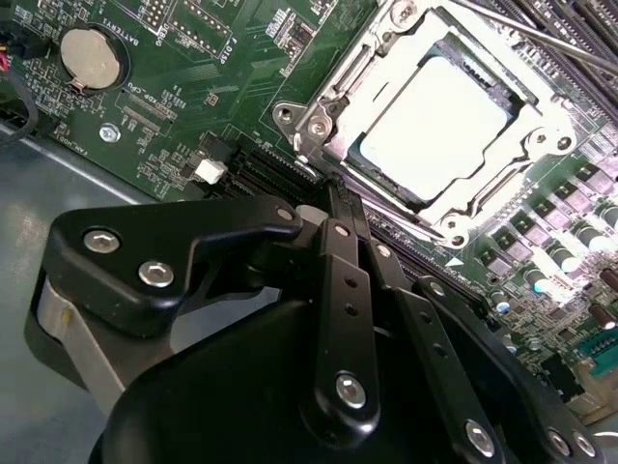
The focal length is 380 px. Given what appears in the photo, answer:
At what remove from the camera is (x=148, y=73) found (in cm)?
14.0

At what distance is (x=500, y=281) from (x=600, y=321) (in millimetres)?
53

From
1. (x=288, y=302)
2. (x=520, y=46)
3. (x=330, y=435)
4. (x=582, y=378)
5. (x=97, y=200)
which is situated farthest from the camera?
(x=582, y=378)

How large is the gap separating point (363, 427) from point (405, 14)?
0.121 metres

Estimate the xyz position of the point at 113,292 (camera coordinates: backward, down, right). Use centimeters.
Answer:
(-6.8, 1.1, -3.5)

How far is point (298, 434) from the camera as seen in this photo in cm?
6.2

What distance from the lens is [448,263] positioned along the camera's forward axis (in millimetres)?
180

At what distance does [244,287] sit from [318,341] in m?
0.045

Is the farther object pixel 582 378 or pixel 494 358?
pixel 582 378

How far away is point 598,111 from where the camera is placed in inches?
5.65

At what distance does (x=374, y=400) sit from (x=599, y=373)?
0.202 m

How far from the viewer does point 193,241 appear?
8.8cm

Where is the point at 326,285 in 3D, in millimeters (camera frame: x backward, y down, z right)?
(-89, 13, 4)

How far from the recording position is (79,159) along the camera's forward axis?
0.155 m

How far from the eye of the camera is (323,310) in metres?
0.081

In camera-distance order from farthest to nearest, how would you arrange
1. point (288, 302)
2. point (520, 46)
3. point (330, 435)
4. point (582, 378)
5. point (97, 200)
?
point (582, 378) > point (97, 200) > point (520, 46) > point (288, 302) > point (330, 435)

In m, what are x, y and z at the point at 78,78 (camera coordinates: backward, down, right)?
(-0.136, -0.054, -0.082)

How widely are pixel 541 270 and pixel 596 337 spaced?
0.061 m

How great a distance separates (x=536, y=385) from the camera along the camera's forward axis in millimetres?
94

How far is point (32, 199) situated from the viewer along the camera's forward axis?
0.155 m

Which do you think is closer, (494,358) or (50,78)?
(494,358)

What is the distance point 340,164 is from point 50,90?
11.4cm

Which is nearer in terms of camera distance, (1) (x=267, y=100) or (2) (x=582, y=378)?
(1) (x=267, y=100)
